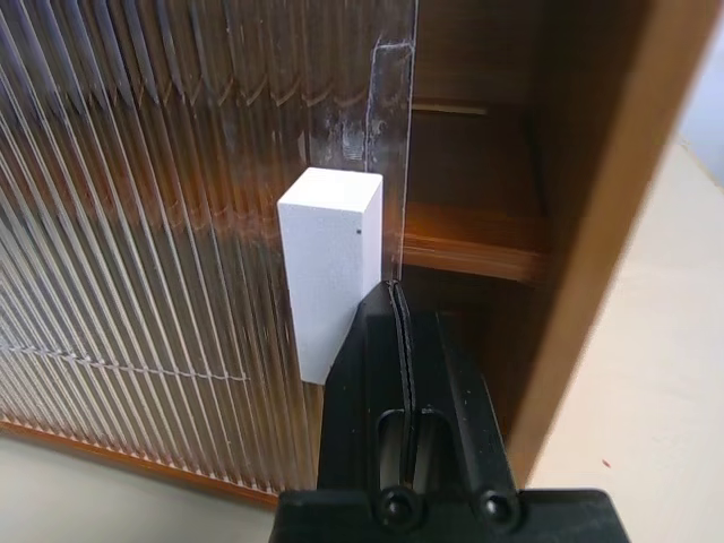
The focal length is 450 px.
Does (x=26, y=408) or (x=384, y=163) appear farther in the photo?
(x=26, y=408)

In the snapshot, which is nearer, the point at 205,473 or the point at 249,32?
the point at 249,32

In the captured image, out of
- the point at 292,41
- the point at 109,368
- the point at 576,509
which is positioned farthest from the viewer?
the point at 109,368

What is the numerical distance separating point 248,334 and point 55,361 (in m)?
0.108

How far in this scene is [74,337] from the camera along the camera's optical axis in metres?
0.183

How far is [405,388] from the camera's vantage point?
74 millimetres

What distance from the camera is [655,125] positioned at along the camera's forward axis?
0.103 metres

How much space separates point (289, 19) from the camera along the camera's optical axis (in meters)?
0.094

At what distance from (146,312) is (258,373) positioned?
0.047 metres

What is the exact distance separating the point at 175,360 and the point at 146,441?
7.5cm

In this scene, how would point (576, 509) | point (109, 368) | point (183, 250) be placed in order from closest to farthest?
point (576, 509)
point (183, 250)
point (109, 368)

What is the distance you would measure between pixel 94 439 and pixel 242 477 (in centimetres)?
9.2

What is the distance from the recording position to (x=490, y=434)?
68 mm

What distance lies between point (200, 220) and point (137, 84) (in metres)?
0.039

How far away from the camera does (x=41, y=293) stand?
0.560 feet

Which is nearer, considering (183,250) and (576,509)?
(576,509)

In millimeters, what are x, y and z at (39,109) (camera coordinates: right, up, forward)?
(-91, 46, 126)

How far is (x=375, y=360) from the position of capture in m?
0.080

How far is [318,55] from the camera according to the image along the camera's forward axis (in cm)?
9.7

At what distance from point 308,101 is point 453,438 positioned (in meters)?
0.078

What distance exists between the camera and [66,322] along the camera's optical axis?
0.584ft

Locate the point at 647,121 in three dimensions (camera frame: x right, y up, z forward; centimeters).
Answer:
(6.9, 3.5, 10.4)

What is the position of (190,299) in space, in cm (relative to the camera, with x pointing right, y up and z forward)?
(-5.6, -1.0, 15.2)
